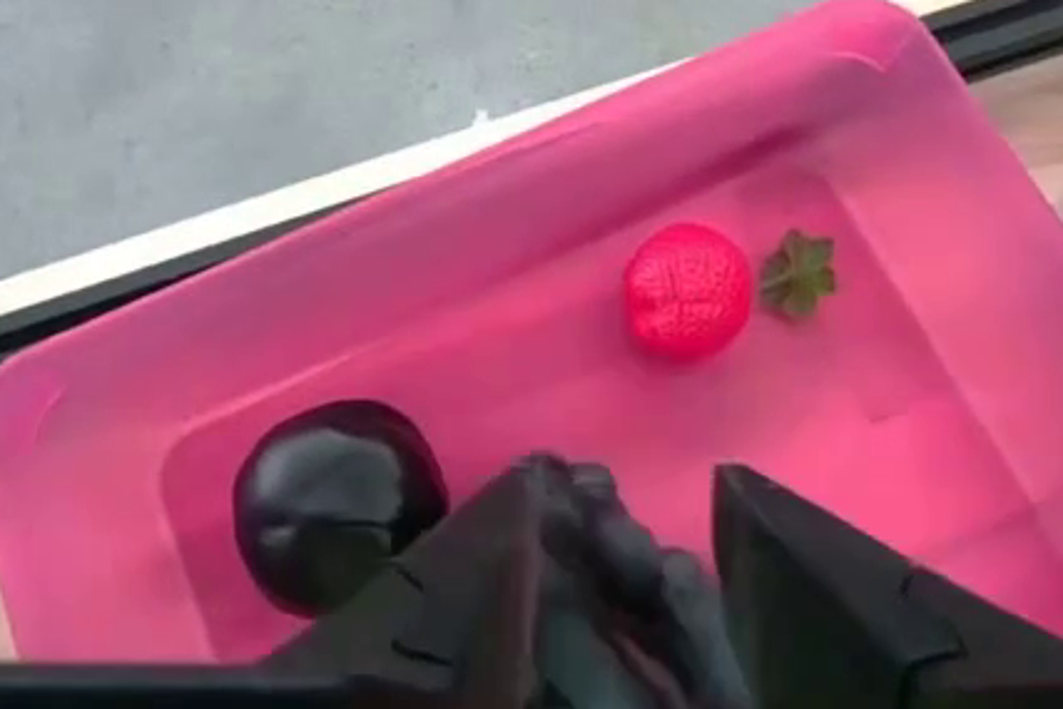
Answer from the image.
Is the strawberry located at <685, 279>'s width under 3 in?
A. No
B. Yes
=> B
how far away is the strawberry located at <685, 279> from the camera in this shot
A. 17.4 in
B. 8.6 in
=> B
